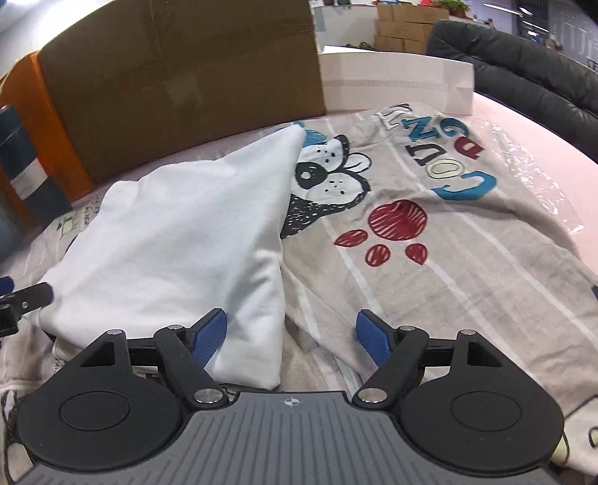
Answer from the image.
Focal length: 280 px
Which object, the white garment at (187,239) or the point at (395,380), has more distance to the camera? The white garment at (187,239)
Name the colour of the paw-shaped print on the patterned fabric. Dark red
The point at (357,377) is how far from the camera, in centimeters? Roughly 13.0cm
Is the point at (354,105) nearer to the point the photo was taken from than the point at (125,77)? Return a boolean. False
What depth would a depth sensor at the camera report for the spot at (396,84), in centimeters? Roughly 36.0cm
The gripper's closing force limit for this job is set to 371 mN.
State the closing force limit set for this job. 371 mN
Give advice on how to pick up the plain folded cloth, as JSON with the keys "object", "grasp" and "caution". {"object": "plain white folded cloth", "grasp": "pinch a folded edge gently between the finger pads and lift slowly", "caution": "avoid catching the printed fabric underneath"}
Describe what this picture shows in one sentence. A black and grey gripper with blue pads is held over a folded white cloth and a printed beige striped fabric on a table, with a cardboard box and a black leather seat behind.
